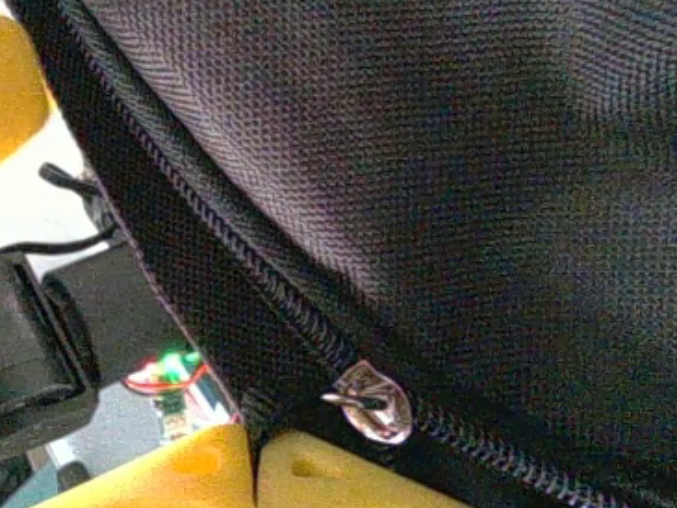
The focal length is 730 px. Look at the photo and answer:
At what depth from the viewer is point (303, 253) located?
105 millimetres

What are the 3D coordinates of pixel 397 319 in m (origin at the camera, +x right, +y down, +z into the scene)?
(0.008, 0.009, 0.107)

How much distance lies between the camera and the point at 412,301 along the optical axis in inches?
4.24

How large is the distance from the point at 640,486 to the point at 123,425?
19.34 inches

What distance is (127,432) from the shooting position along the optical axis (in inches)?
21.66

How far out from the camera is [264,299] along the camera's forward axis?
0.345ft

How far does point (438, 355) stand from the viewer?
11.0 centimetres

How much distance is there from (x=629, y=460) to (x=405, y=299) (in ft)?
0.130

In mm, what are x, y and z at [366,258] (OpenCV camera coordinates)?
(4, 1, 106)

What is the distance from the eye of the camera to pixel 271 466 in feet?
0.263

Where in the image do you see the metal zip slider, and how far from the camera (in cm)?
[371, 401], 10.3 cm

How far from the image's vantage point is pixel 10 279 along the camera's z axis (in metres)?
0.297

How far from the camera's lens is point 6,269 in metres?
0.299

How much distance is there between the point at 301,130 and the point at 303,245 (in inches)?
0.65
